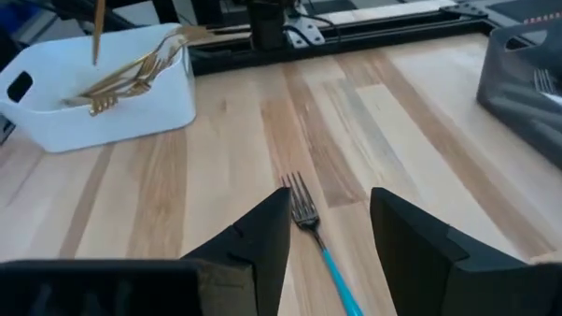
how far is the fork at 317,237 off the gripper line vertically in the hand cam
A correction of 10.2 cm down.
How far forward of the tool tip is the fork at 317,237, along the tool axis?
11.5 cm from the fingertips.
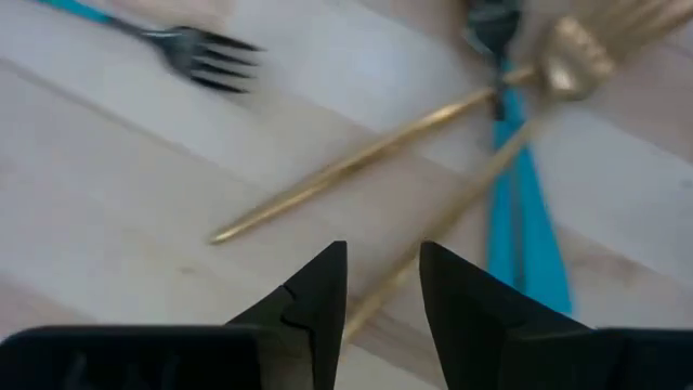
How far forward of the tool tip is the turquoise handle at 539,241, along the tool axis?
3.4 cm from the fingertips.
